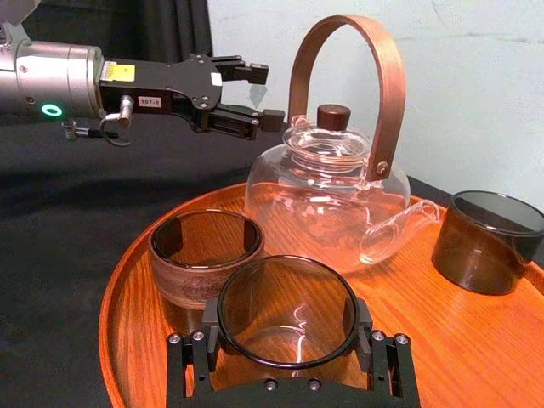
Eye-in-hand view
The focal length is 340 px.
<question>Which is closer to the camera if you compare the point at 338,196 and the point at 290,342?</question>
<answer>point at 290,342</answer>
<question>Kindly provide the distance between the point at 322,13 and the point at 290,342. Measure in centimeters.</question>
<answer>54.8</answer>
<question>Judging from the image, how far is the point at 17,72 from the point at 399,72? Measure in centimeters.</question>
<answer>27.0</answer>
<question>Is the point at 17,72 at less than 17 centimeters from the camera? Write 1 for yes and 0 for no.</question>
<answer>0</answer>
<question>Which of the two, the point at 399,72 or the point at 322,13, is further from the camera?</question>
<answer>point at 322,13</answer>
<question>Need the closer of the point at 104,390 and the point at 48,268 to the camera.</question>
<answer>point at 104,390</answer>
